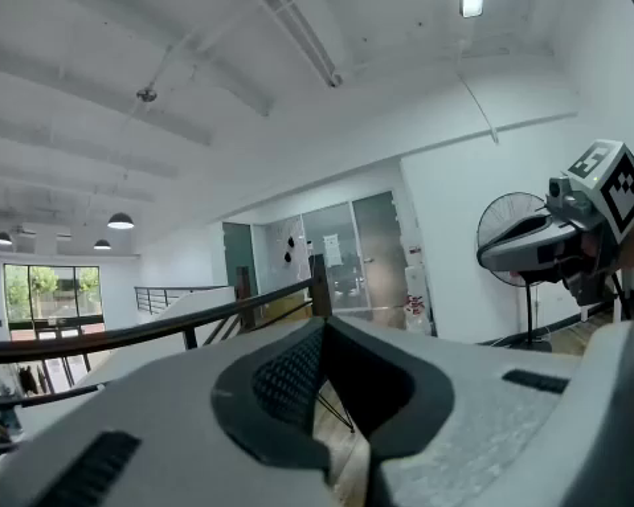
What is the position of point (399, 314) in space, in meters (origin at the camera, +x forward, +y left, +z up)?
(3.659, -1.541, -1.190)

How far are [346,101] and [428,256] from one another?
2221mm

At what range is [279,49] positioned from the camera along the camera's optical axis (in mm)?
1705

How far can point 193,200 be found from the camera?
3.794m

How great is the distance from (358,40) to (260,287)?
5.301 m

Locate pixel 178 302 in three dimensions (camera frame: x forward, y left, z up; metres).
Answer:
(2.318, 1.776, -0.679)

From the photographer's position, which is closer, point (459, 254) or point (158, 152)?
point (459, 254)

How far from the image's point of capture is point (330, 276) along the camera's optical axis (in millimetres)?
4785

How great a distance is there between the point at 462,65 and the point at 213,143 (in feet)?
14.542

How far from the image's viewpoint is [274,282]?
18.022 feet

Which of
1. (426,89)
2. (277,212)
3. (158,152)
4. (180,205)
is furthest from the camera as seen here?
(277,212)

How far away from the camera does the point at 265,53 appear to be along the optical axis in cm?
173.8

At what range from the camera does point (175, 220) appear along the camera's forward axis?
421.2 centimetres

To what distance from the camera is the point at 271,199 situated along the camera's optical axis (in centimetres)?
287.2

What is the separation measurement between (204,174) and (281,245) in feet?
8.539

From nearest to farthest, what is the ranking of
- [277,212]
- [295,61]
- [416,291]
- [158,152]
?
[295,61], [416,291], [158,152], [277,212]

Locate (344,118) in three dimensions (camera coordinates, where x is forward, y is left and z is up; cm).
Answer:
(221.9, -36.0, 173.9)

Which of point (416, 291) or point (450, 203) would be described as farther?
point (416, 291)

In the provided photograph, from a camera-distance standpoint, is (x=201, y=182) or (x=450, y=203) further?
(x=201, y=182)

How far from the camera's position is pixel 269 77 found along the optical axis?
2154mm

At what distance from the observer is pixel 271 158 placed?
2.761 m

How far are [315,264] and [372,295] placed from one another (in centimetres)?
233.0

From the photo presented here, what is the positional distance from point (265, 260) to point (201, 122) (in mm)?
3653
